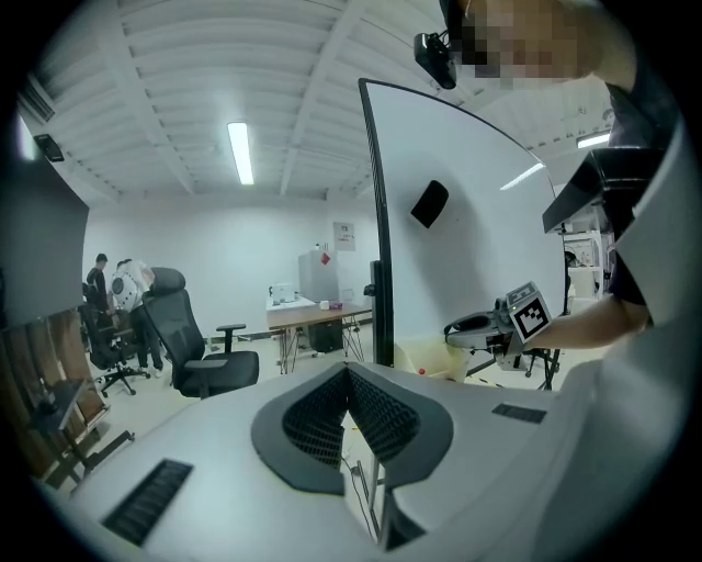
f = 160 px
- point <280, 356> depth from viewpoint: 2.11 metres
- point <471, 200> or point <293, 170> in front: point <471, 200>
- depth of point <361, 183>: 3.16 metres
- distance point <478, 239> to point <280, 356>: 2.48 metres
